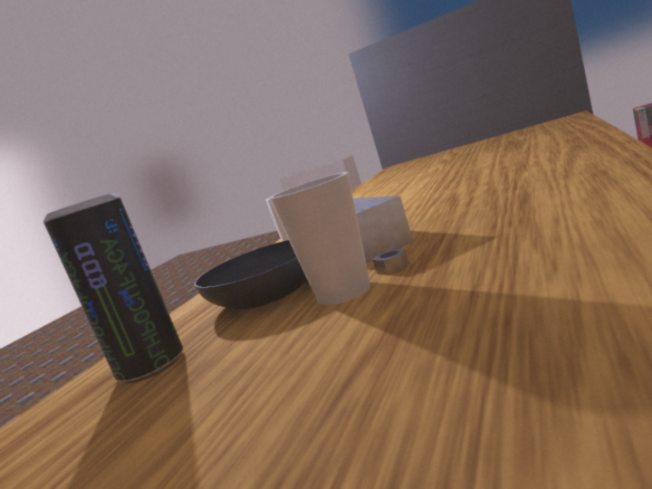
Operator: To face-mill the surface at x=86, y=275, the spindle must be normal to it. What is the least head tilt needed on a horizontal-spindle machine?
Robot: 0 deg
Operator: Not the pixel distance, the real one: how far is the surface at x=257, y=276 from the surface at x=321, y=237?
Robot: 8cm
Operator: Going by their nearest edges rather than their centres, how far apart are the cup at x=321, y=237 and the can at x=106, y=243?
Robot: 10cm
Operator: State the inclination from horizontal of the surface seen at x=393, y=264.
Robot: 90 deg
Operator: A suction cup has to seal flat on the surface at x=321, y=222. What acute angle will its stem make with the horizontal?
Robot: 6 deg
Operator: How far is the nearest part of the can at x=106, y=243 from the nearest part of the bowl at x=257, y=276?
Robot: 4cm
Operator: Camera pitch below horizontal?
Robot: 12 deg
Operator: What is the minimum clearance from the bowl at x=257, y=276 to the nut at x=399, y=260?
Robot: 6cm
